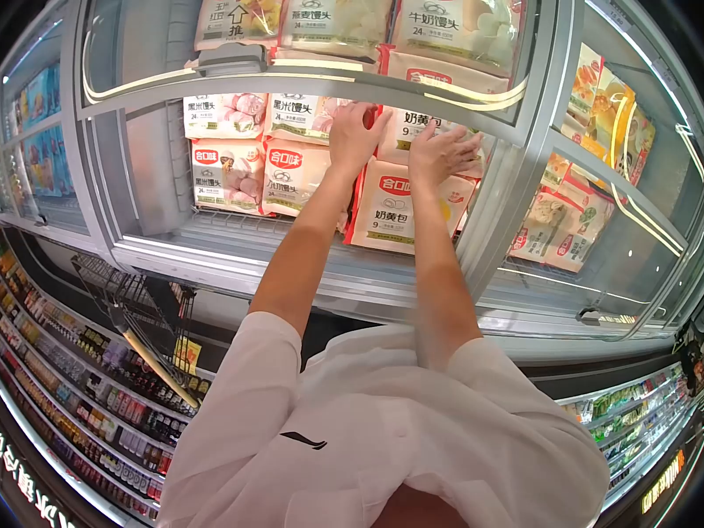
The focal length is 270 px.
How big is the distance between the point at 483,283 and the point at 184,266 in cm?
51.5

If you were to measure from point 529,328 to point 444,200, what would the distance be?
32.9 centimetres

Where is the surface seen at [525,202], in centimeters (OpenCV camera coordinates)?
(23.8, -8.3, 30.6)

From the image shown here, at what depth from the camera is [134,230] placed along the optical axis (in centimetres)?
44.3

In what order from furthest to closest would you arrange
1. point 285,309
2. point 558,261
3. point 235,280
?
point 558,261 → point 235,280 → point 285,309

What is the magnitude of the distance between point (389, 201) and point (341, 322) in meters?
0.356

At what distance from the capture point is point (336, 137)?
407 millimetres

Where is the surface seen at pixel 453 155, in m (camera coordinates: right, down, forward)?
(0.167, -0.177, 0.394)

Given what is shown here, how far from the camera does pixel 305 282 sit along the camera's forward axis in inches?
12.40

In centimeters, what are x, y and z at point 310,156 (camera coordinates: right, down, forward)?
(-8.6, -22.4, 53.0)

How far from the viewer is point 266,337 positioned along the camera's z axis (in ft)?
0.804

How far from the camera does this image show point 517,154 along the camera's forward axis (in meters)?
0.271

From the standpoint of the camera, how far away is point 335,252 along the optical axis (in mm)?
669

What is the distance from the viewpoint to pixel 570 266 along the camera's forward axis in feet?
2.338

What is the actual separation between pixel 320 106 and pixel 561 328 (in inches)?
28.54

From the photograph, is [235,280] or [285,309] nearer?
[285,309]

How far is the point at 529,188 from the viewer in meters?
0.289

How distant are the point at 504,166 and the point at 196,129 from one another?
0.637 m

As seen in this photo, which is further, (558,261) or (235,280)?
(558,261)

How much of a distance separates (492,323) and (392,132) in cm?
39.9

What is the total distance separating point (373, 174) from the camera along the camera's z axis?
48.3 cm

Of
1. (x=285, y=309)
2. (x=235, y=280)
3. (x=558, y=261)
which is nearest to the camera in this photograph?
(x=285, y=309)

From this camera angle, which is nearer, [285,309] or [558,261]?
[285,309]
